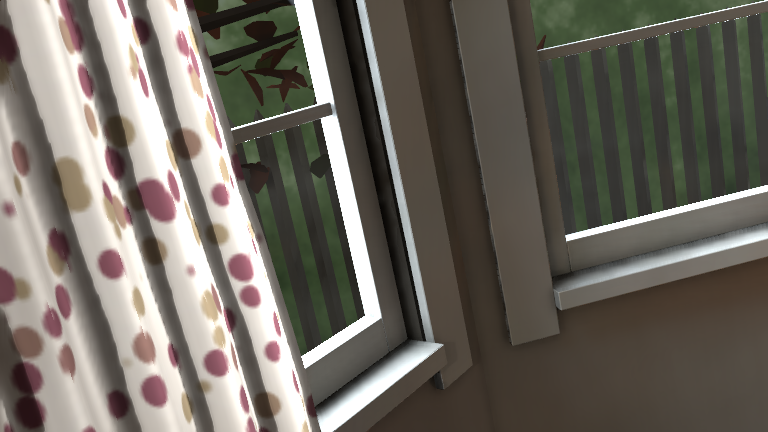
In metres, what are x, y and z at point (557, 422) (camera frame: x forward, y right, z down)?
(1.097, 0.265, 0.316)

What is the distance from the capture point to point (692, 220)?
3.586 ft

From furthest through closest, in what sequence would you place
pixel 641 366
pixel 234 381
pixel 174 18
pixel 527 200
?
pixel 641 366 > pixel 527 200 > pixel 234 381 > pixel 174 18

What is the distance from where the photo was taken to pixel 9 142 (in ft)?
1.461

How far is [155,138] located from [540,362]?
0.740m

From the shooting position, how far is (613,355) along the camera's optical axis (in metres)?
1.089

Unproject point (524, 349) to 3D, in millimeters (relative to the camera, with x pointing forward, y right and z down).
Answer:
(1063, 208, 198)

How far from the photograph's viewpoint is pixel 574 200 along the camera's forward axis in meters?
3.911

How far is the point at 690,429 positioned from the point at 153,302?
3.074ft

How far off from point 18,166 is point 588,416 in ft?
3.001

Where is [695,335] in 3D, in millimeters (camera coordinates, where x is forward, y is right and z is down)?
(1104, 479, 184)

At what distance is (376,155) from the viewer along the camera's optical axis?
0.904m

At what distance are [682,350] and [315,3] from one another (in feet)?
2.481

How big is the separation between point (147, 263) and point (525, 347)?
67.8 centimetres

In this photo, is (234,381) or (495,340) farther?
(495,340)

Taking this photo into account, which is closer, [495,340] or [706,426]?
[495,340]

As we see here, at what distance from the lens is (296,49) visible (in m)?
3.521

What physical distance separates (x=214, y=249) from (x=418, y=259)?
0.396 meters

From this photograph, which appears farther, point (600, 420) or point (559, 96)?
point (559, 96)

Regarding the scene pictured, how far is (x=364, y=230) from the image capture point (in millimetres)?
898

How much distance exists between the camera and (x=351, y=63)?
0.883 metres

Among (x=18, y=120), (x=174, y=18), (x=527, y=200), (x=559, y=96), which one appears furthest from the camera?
(x=559, y=96)

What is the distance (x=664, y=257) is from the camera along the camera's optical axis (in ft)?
3.498
